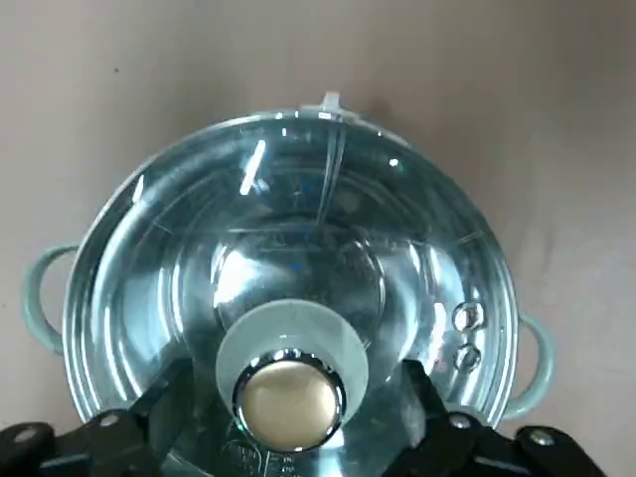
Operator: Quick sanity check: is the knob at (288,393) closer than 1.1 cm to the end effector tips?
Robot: No.
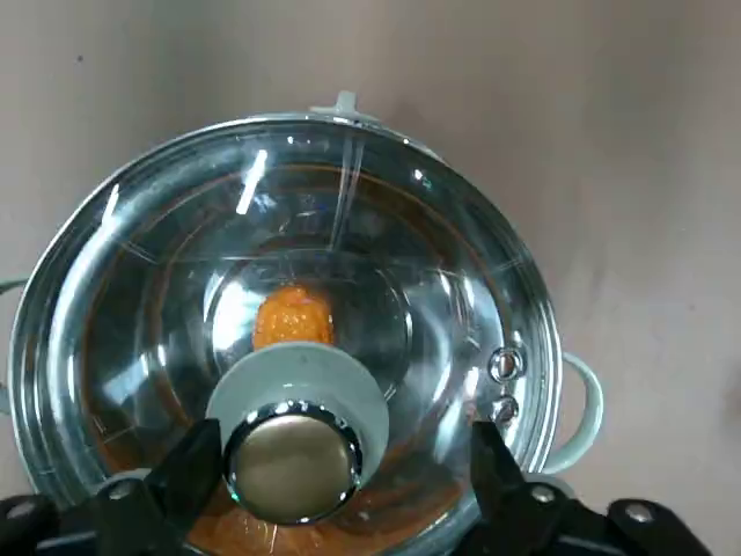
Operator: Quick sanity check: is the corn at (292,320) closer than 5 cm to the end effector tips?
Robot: No.
